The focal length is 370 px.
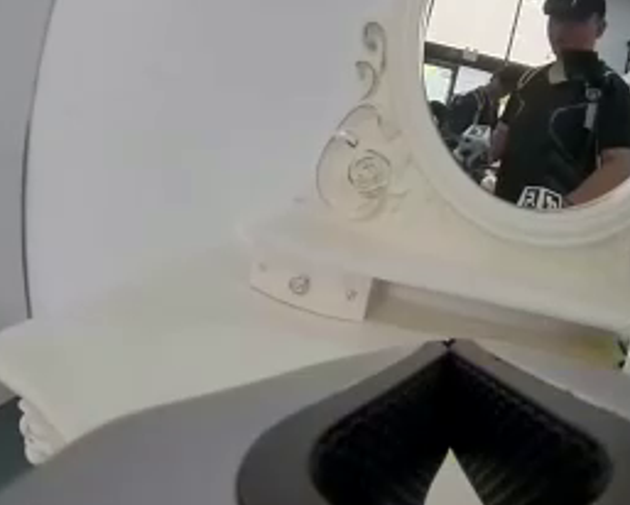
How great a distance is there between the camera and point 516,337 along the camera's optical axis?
19.90 inches

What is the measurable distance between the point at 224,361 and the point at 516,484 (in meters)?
0.37

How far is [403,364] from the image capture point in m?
0.10

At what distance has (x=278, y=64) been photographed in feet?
1.99

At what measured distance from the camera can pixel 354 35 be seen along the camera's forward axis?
539mm

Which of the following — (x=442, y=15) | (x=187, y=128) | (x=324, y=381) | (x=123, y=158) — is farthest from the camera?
(x=123, y=158)

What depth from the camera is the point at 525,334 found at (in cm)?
51.4

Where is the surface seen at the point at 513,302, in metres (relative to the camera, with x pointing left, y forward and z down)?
(-0.242, 0.427, 0.073)

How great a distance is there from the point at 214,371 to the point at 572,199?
52.3cm

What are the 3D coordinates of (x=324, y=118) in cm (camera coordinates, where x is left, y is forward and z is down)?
(-0.9, 60.0, -21.9)

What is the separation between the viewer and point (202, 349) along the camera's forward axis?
1.401ft

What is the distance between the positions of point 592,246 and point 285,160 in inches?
20.68

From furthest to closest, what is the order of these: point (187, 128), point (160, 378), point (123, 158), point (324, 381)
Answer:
1. point (123, 158)
2. point (187, 128)
3. point (160, 378)
4. point (324, 381)

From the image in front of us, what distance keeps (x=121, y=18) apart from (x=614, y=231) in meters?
1.05

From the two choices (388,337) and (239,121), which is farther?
(239,121)

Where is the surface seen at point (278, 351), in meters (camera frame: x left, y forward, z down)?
(0.043, 0.444, 0.112)

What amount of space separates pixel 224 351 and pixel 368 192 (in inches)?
11.73

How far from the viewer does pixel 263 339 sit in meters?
0.46

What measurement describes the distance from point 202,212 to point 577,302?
66.8 centimetres

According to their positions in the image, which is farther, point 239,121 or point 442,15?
point 239,121

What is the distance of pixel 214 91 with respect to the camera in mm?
669

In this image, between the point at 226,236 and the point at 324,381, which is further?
the point at 226,236

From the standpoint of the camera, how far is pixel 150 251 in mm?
832
